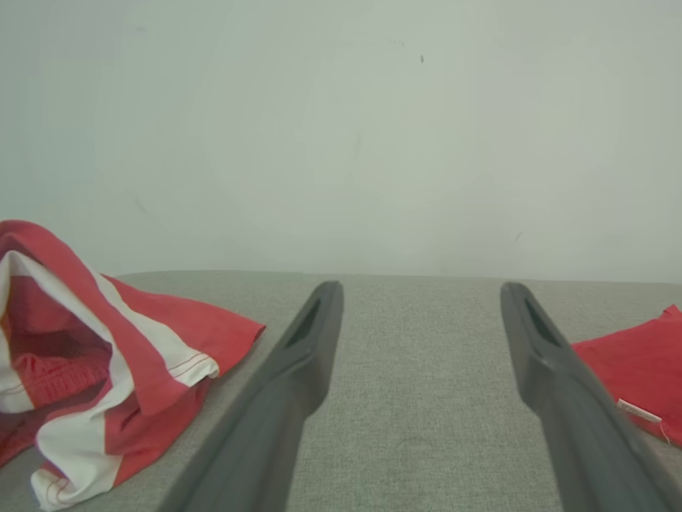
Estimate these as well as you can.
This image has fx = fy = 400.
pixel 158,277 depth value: 525 millimetres
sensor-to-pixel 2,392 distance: 233 millimetres
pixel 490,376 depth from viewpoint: 286 millimetres
